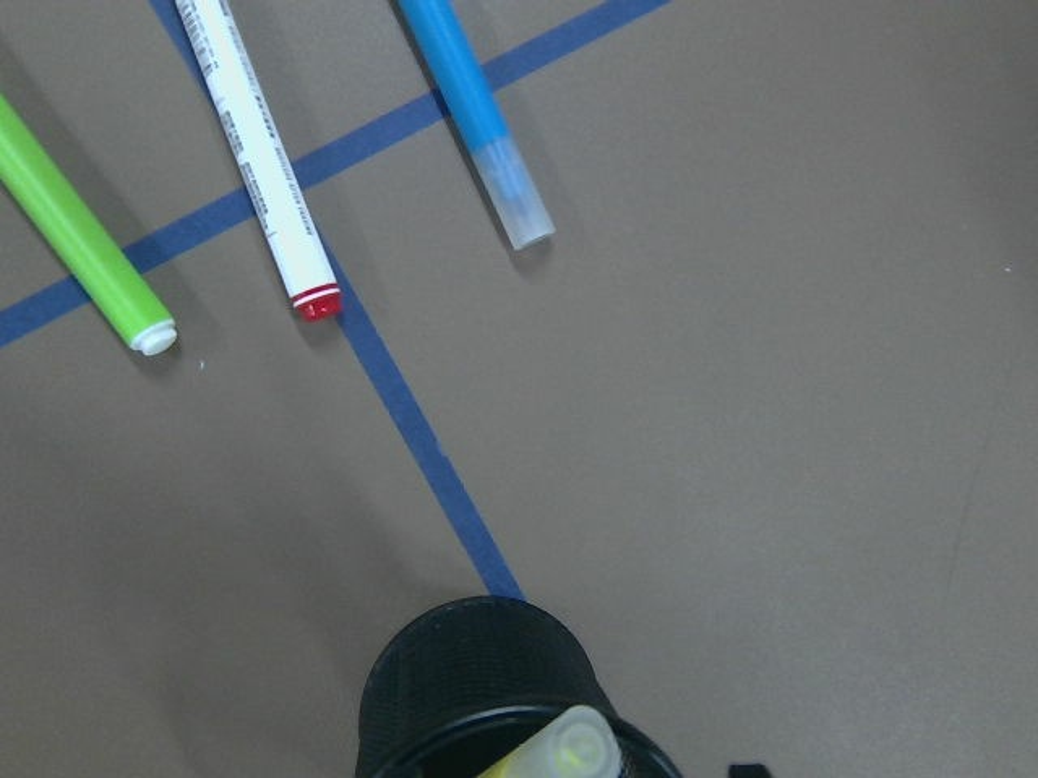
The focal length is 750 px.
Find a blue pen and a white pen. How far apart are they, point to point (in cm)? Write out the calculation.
Blue pen: pixel (438, 31), depth ≈ 24.5 cm
White pen: pixel (235, 93), depth ≈ 23.4 cm
Offset in the image plane ≈ 6.7 cm
Depth offset = 24.5 - 23.4 = 1.1 cm
Distance = sqrt(offset in the image plane^2 + depth offset^2) = sqrt(6.7^2 + 1.1^2) = 6.8 cm
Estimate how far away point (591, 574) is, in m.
0.266
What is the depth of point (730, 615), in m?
0.274
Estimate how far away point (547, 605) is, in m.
0.264
